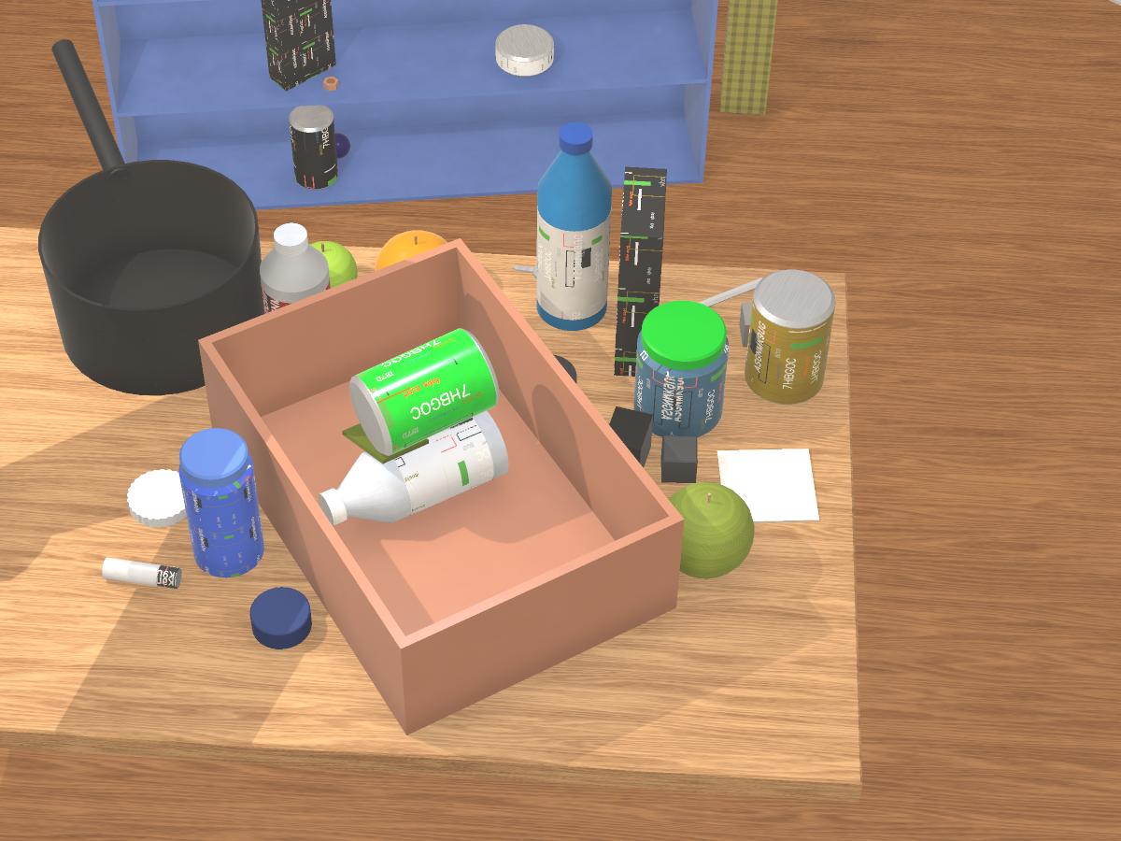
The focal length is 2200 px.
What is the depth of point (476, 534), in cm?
192.4
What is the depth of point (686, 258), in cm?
325.0
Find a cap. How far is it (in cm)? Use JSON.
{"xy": [157, 499], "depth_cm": 193.4}
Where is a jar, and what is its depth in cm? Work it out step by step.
Location: (681, 368)
Edge pixels: (677, 435), (685, 301)
Span in the image = sqrt((685 - 677)^2 + (435 - 301)^2) = 134 px
Real span: about 12.2 cm
Depth = focal length * real span / span in the image = 2200 * 12.2 / 134 = 200.3 cm
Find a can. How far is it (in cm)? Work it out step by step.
Location: (789, 336)
Edge pixels: (779, 404), (798, 270)
Span in the image = sqrt((798 - 779)^2 + (404 - 270)^2) = 135 px
Real span: about 12.6 cm
Depth = focal length * real span / span in the image = 2200 * 12.6 / 135 = 205.3 cm
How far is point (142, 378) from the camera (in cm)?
201.3
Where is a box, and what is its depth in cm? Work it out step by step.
Location: (638, 260)
Edge pixels: (635, 376), (645, 168)
Span in the image = sqrt((645 - 635)^2 + (376 - 168)^2) = 208 px
Real span: about 20.0 cm
Depth = focal length * real span / span in the image = 2200 * 20.0 / 208 = 211.5 cm
